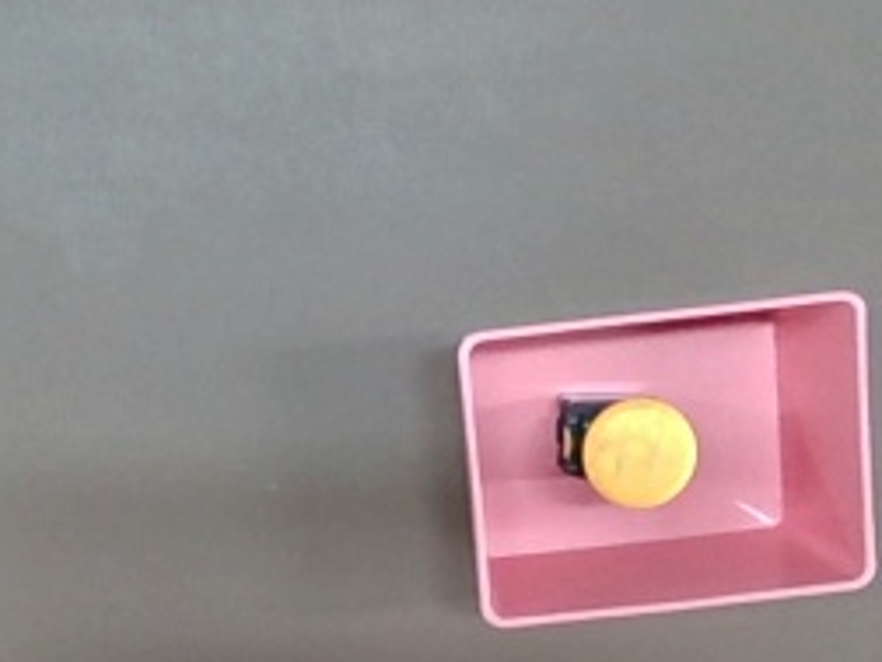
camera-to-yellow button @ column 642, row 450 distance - 47.2 cm
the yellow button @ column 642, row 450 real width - 3.9 cm
